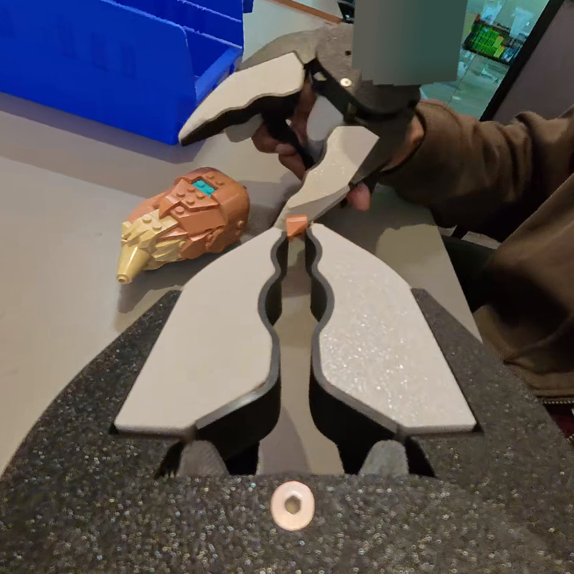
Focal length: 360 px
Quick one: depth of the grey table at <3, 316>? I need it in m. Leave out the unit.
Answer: 0.185
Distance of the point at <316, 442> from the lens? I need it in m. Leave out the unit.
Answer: 0.187
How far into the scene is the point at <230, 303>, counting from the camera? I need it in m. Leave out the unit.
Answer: 0.092
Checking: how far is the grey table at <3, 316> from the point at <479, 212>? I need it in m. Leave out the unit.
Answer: 0.406
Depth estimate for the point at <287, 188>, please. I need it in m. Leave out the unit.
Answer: 0.340
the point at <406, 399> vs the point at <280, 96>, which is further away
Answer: point at <280, 96>
